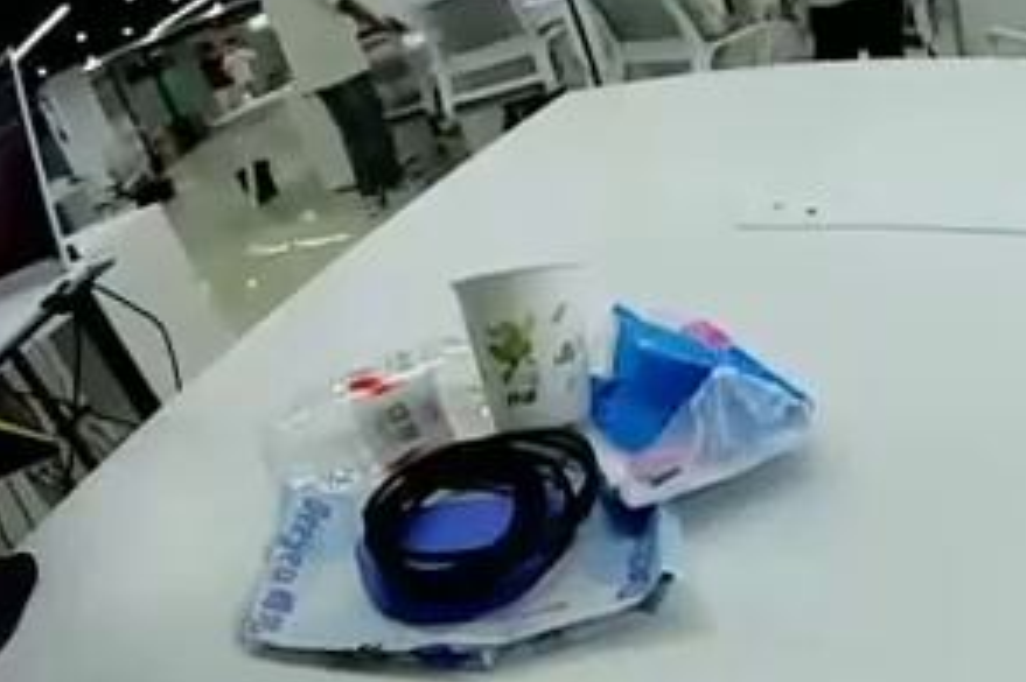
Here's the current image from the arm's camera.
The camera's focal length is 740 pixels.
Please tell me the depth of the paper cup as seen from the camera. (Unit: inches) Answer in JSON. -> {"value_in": 13.8}
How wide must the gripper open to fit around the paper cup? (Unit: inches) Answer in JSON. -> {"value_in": 2.1}
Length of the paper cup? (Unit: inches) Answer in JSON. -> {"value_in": 3.1}
